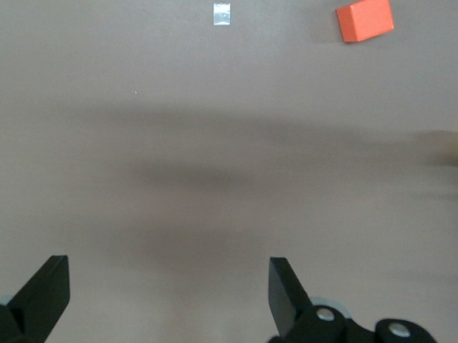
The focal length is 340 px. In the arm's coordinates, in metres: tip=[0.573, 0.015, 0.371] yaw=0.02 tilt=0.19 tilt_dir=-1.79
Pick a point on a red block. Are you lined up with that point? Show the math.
Red block: at (365, 18)
Going straight down, the gripper lands at: (194, 111)
Offset right in the picture ≈ 0.225 m
Offset up in the picture ≈ 0.129 m
Picture right, in the arm's axes = (cos(yaw), sin(yaw)) = (cos(0.02), sin(0.02)) = (1.000, 0.020)
Picture up, in the arm's axes = (-sin(yaw), cos(yaw)) = (-0.020, 1.000)
Move = offset right · picture right + offset up · picture up = 0.225 · (1.000, 0.020) + 0.129 · (-0.020, 1.000) = (0.222, 0.134) m
Target = tip + move = (0.573, 0.015) + (0.222, 0.134) = (0.795, 0.149) m
Length of the move = √(0.222² + 0.134²) = 0.259 m
Lined up (within 0.02 m)? 0.259 ≥ 0.02, so no
